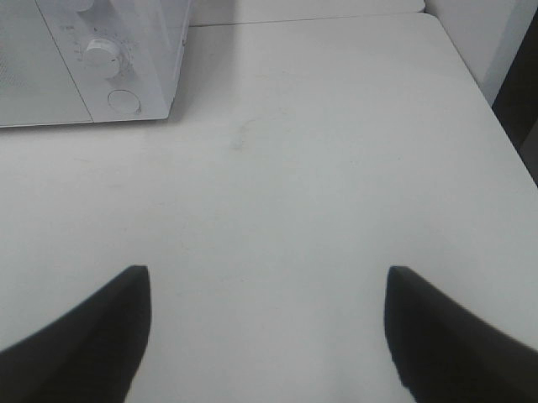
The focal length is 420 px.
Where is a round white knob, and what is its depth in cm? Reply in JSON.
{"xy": [103, 56], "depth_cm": 43.1}
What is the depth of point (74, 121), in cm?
51.8
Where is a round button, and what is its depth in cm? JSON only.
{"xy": [123, 101], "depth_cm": 49.5}
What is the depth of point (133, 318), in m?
0.103
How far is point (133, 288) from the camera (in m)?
0.102
